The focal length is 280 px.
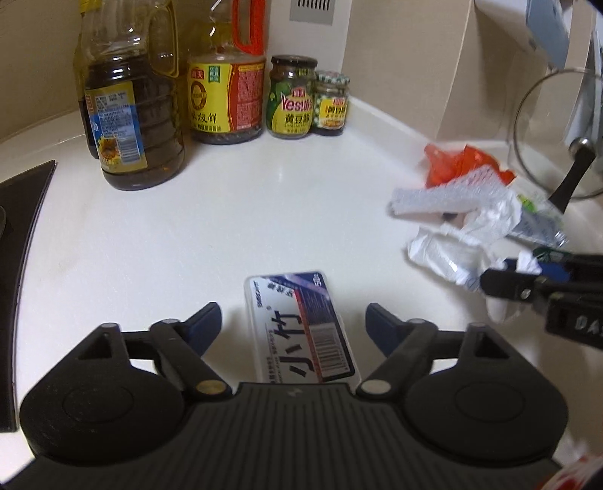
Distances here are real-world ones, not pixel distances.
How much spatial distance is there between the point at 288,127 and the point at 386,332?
1.125 feet

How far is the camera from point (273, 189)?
1.014 feet

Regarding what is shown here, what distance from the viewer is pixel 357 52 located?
0.383 metres

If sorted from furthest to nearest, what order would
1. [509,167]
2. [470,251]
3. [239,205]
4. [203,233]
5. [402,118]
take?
1. [509,167]
2. [402,118]
3. [239,205]
4. [203,233]
5. [470,251]

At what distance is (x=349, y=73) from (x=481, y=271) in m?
0.403

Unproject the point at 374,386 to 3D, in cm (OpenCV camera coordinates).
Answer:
(2.0, 3.6, 6.0)

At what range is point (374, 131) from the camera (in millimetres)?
402

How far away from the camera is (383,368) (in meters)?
0.068

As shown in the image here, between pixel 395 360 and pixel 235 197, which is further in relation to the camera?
pixel 235 197

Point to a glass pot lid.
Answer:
(546,132)

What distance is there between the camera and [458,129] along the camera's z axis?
0.328 meters

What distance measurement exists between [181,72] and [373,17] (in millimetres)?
303

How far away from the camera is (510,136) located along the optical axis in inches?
16.81

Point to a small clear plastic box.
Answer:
(301, 328)

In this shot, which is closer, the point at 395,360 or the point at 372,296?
the point at 395,360

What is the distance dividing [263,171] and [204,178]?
71mm

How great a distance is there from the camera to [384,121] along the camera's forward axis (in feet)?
1.235

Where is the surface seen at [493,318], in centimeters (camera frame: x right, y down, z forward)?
(14.2, 5.6, 15.5)

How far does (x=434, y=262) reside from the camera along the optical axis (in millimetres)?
210
